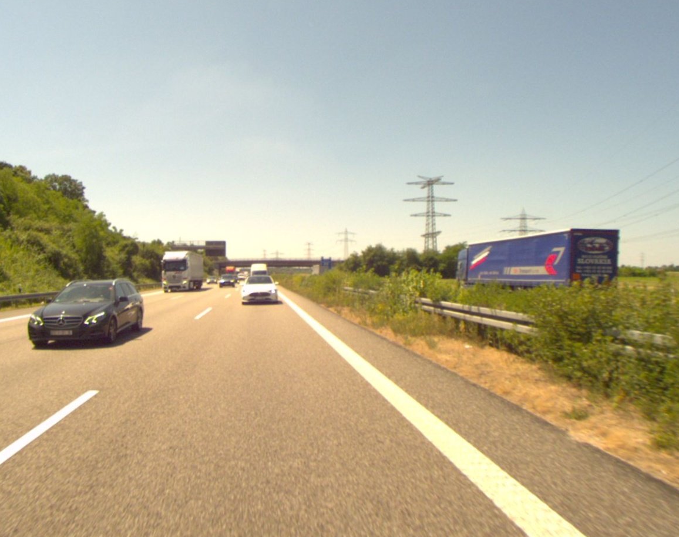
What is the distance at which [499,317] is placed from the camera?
9.89m

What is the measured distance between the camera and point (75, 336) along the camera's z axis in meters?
10.7

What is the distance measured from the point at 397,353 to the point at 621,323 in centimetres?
448

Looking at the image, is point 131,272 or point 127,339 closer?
point 127,339

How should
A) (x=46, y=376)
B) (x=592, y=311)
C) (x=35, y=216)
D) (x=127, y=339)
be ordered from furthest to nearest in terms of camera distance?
(x=35, y=216) > (x=127, y=339) > (x=46, y=376) > (x=592, y=311)

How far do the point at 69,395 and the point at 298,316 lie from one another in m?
13.0

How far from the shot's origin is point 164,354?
1085cm

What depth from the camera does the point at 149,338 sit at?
13519 mm

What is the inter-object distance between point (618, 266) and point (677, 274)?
73.3 feet

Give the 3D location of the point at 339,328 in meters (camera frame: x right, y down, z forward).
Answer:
(-0.15, 1.74, 15.48)

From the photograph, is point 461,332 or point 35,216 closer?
point 461,332

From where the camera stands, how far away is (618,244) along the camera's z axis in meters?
28.1

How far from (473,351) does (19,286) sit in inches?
1285

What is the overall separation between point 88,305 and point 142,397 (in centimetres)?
611

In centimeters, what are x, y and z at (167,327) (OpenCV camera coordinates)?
(-560, 188, 1639)

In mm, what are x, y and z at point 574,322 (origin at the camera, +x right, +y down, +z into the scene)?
(2949, 713, 7505)

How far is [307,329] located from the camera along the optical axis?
15204 millimetres

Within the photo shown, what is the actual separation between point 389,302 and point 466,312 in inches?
243

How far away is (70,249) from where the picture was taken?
45640 mm

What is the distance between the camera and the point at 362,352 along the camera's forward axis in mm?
10879

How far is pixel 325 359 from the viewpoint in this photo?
10102 mm

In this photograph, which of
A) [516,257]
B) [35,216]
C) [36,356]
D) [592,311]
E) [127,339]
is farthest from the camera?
[35,216]

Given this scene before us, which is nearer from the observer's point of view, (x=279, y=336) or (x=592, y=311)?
(x=592, y=311)
